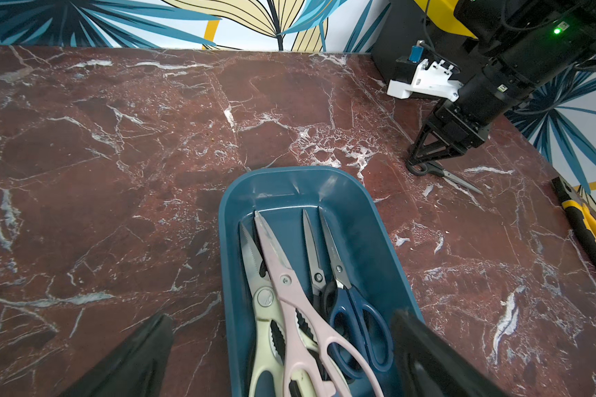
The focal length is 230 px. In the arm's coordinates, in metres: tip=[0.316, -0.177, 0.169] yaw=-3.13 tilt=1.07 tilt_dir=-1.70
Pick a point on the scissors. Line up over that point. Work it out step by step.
Scissors: at (291, 296)
Where the gripper would land: (242, 337)
Gap right in the image ≈ 0.041 m
Gap up in the image ≈ 0.031 m
Image right, in the arm's axes = (cos(yaw), sin(yaw)) = (cos(-3.13), sin(-3.13)) = (-1.000, -0.012)
Image up, in the arm's axes = (-sin(yaw), cos(yaw)) = (0.012, -1.000)
Move = gap right * image right + gap up * image up = 0.041 * (-1.000, -0.012) + 0.031 * (0.012, -1.000) = (-0.041, -0.031) m
Goal = tip + move = (0.316, -0.177) + (-0.041, -0.031) = (0.275, -0.208) m
Length of the move = sqrt((-0.041)^2 + (-0.031)^2) = 0.051 m
Already lined up (within 0.02 m)? 0.051 >= 0.02, so no
